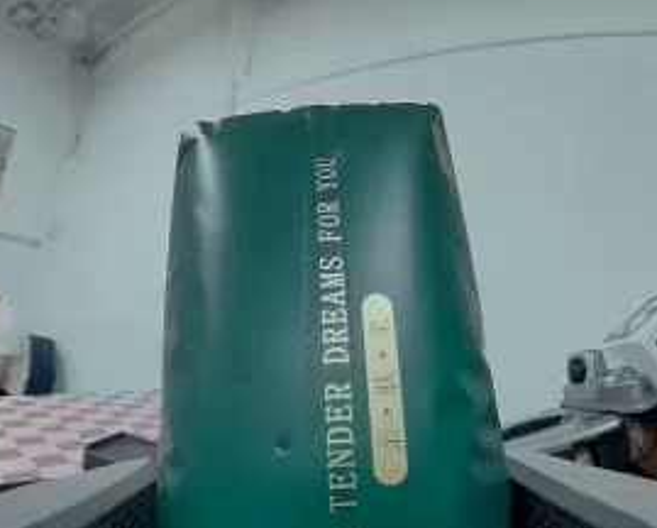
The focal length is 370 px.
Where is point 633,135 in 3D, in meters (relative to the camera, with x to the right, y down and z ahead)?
(0.905, -0.388, 0.882)

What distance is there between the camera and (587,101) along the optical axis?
3.156 ft

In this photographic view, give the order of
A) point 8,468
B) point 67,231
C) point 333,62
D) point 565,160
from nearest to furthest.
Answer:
point 8,468, point 565,160, point 333,62, point 67,231

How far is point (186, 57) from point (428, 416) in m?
2.42

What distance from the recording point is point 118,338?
1.76m

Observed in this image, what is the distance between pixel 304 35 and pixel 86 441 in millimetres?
1776

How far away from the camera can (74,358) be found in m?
1.96

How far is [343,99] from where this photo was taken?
1374 millimetres

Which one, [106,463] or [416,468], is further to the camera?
[106,463]

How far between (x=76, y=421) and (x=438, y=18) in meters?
1.89

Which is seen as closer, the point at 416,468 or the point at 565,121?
the point at 416,468

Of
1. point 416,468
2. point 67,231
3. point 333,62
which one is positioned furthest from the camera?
point 67,231

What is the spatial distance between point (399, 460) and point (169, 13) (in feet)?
9.69

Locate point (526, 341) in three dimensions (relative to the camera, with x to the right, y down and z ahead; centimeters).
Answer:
(55.3, 21.4, 94.5)

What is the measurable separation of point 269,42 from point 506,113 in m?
1.19

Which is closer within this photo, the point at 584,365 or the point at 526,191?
the point at 584,365

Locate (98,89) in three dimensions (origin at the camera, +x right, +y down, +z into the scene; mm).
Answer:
(-1804, -1387, 2488)

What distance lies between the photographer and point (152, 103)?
201.9 cm

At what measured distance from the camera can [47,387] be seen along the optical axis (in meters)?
1.87

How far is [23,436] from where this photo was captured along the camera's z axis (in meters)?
0.74

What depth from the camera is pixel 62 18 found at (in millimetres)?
2076

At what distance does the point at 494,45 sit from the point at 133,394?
1.92 metres

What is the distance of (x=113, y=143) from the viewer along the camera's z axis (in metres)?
2.16
